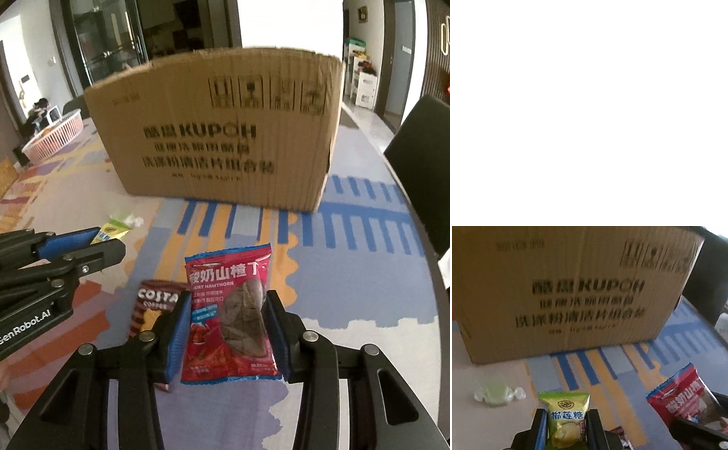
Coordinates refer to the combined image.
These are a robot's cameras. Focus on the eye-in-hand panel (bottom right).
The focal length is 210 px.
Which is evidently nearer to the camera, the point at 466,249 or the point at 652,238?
the point at 466,249

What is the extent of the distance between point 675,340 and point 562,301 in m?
0.189

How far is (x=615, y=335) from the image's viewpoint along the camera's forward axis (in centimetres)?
23.5

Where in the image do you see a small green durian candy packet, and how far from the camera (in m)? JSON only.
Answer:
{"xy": [566, 424], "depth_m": 0.107}

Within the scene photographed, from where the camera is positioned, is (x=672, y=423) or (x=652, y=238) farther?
(x=652, y=238)

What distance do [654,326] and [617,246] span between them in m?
0.125

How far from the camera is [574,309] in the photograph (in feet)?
0.611

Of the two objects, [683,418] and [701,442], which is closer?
[701,442]

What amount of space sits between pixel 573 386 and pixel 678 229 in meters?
0.181

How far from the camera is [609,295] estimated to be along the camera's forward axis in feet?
0.616

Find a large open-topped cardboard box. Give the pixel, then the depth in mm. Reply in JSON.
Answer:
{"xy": [569, 275], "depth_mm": 158}

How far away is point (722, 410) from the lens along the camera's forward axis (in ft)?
0.458

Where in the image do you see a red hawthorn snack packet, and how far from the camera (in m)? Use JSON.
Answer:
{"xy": [680, 393], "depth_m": 0.147}

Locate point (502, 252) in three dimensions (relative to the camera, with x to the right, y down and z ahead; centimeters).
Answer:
(-5.7, -6.0, 12.5)

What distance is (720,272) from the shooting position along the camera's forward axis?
581 millimetres

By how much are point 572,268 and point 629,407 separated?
14.1 cm

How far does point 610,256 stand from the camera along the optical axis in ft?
0.514

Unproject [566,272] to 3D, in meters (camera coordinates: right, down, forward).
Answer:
(-0.018, -0.051, 0.156)

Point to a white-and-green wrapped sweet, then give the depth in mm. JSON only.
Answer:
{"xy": [498, 395], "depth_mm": 170}

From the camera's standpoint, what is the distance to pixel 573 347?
229mm

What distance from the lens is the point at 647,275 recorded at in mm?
182
